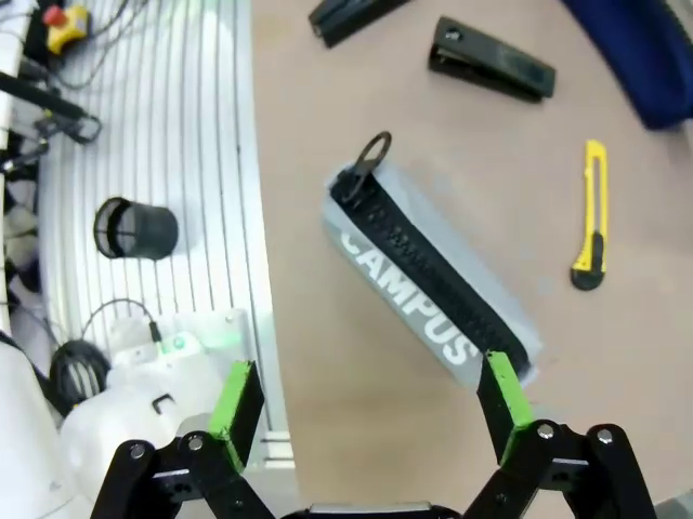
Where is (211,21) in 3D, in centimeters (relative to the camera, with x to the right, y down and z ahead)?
(-21.9, -40.6, 53.1)

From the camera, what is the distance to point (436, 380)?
0.352 metres

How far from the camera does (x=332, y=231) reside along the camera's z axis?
0.352 metres

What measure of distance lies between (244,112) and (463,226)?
360mm

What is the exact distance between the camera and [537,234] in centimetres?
33.8

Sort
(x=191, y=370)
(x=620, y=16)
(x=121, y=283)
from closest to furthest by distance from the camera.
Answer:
(x=620, y=16) → (x=191, y=370) → (x=121, y=283)

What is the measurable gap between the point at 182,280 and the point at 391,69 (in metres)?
0.396

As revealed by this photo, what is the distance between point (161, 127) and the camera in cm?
54.2

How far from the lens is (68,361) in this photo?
0.544 metres

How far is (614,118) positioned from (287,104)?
34.2cm

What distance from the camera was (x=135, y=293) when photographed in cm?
54.9

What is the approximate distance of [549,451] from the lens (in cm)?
8.5

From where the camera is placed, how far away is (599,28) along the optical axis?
298 millimetres

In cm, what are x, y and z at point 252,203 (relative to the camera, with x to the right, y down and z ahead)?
(-12.6, -8.8, 52.3)

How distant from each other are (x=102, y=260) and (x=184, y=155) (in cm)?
22.1

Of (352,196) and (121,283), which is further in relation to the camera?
(121,283)

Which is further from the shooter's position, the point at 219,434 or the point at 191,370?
the point at 191,370
